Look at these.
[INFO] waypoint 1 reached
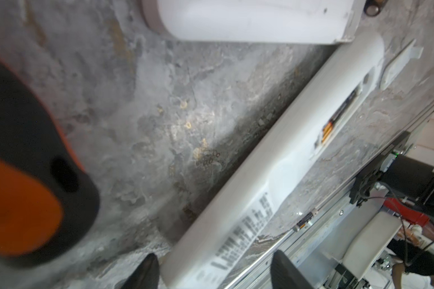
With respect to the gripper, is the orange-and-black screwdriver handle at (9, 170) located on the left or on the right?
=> left
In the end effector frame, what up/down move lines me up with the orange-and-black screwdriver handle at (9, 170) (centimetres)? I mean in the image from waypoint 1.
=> 6.9 cm up
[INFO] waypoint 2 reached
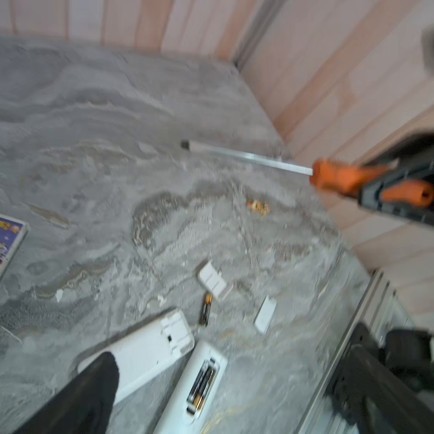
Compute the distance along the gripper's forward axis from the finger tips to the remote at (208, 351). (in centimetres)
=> 15.9 cm
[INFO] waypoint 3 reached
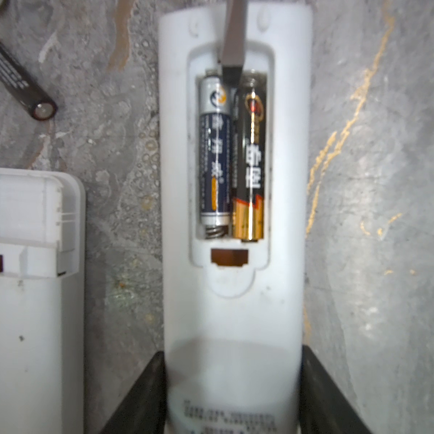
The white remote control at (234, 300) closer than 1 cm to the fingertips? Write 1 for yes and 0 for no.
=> 0
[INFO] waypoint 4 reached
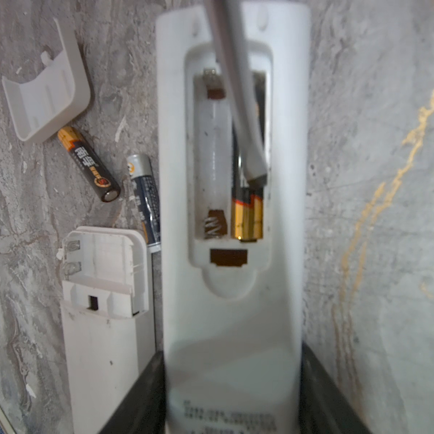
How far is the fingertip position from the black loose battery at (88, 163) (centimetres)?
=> 10.9 cm
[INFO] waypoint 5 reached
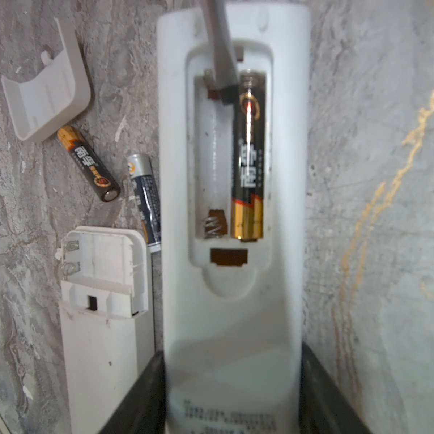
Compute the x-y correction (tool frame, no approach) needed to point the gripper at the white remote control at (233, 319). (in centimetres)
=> 0.2 cm to the right, then 2.7 cm up
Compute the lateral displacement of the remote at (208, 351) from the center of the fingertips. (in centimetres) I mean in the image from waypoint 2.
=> 2.7 cm to the left
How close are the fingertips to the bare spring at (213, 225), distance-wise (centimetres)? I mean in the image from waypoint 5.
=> 5.2 cm
